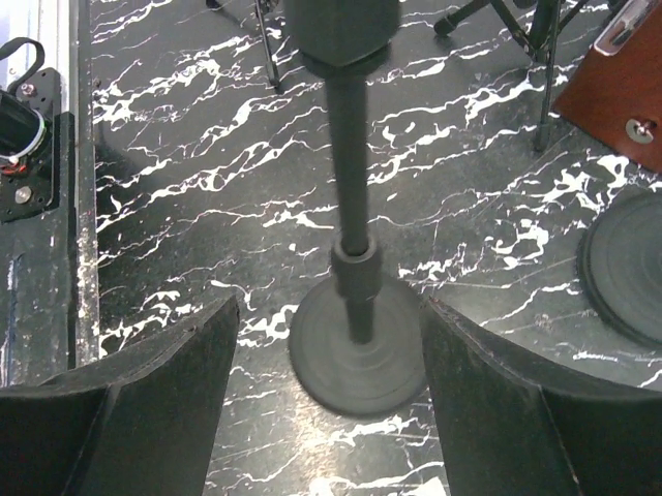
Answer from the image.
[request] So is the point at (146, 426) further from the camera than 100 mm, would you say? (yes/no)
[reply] no
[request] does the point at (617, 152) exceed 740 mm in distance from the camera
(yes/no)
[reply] no
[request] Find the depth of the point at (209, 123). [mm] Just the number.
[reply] 418
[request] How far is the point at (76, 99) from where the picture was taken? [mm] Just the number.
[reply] 480
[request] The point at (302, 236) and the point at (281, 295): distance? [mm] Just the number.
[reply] 54
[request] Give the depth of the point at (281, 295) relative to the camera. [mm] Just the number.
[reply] 342
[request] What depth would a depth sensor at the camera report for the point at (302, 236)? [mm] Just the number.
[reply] 355
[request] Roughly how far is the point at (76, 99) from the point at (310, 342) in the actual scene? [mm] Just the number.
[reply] 425
